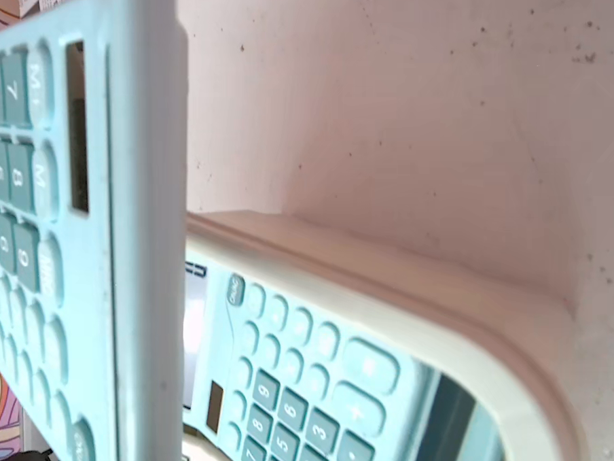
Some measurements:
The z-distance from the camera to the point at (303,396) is 241 mm.
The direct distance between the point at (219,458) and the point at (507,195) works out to 212 mm.
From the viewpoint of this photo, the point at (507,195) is 265 mm away.
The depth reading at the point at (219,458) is 288 mm.
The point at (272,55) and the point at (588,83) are 171 mm apart.
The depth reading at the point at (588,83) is 245 mm.
